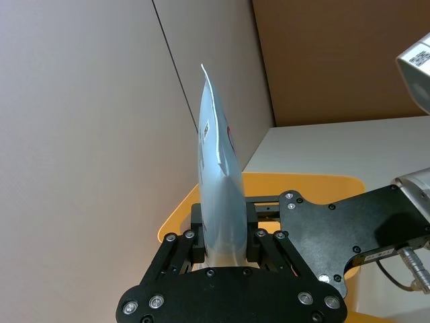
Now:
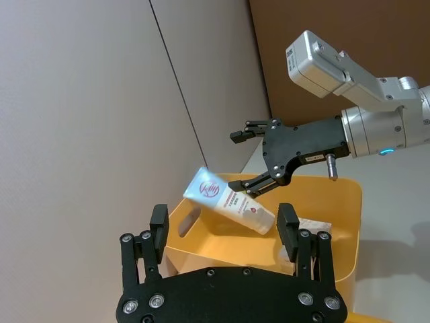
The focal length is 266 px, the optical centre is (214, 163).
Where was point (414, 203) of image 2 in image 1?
hidden
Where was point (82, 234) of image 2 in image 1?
[82, 232]
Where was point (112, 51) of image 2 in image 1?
[112, 47]
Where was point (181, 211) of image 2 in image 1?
[181, 209]
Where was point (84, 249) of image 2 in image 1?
[85, 248]
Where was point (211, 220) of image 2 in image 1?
hidden
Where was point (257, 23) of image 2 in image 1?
[258, 20]
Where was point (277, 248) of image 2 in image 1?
hidden
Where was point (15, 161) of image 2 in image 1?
[14, 158]
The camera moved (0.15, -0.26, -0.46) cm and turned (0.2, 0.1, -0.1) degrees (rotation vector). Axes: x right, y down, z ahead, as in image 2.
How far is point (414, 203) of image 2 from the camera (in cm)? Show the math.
In image 1: hidden, so can't triangulate
Estimated depth ≈ 51.7 cm
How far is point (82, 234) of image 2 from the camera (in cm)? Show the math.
In image 1: (82, 232)
Lens distortion: small
Corrected for the turn = (82, 232) rotated by (-0.2, -0.1, 0.1) degrees = (81, 233)
Shift in x = 81 - 82 = -1 px, too small to triangulate
Estimated depth ≈ 34.8 cm
